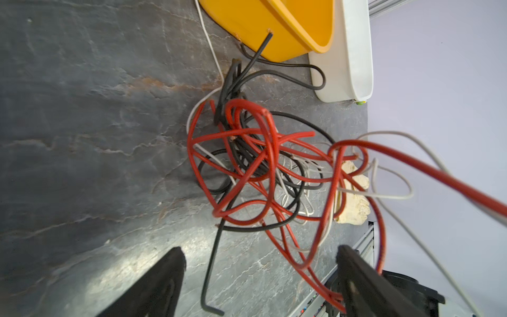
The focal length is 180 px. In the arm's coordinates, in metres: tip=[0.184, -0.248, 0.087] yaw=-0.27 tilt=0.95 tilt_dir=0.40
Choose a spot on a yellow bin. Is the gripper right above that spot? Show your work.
Yellow bin: at (293, 24)
Going straight down, the gripper lands at: (186, 227)
Gap right in the image ~ 0.048 m
Gap up in the image ~ 0.150 m
Image right, in the arm's axes = (cos(yaw), sin(yaw)) = (cos(-0.27), sin(-0.27)) = (0.964, -0.267)
Image up, in the arm's axes = (-sin(yaw), cos(yaw)) = (0.267, 0.964)
Move = gap right * image right + gap up * image up = 0.048 * (0.964, -0.267) + 0.150 * (0.267, 0.964) = (0.086, 0.132) m
Goal = tip + move = (0.184, -0.248) + (0.086, 0.132) = (0.270, -0.116) m
Length of the move = sqrt(0.086**2 + 0.132**2) = 0.158 m
Lined up (within 0.02 m)? 0.158 >= 0.02, so no
